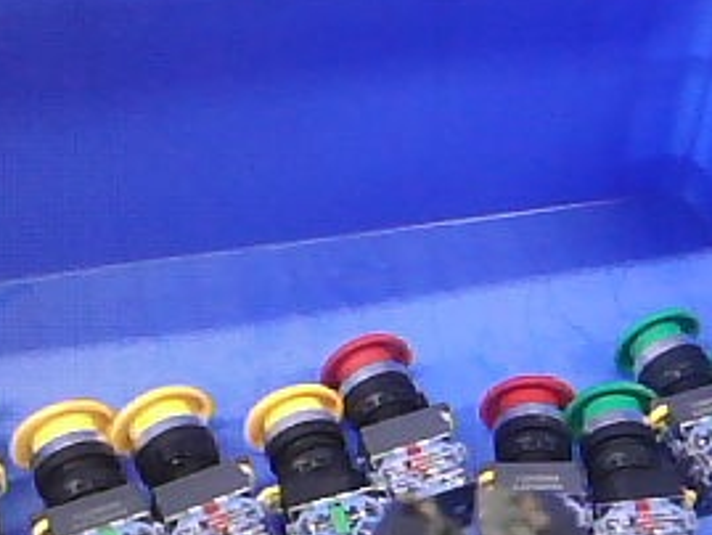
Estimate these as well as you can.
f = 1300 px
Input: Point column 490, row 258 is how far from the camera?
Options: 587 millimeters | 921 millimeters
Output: 587 millimeters
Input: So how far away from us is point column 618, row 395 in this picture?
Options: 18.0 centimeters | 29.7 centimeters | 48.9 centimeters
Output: 48.9 centimeters
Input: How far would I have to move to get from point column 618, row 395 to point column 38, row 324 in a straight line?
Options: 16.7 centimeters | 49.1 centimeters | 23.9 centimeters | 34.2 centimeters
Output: 23.9 centimeters
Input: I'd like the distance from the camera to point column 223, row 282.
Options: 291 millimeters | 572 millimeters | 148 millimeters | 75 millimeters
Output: 572 millimeters
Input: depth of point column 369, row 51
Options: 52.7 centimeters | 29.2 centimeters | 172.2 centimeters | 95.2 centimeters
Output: 52.7 centimeters
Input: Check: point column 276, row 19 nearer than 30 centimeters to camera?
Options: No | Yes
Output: No
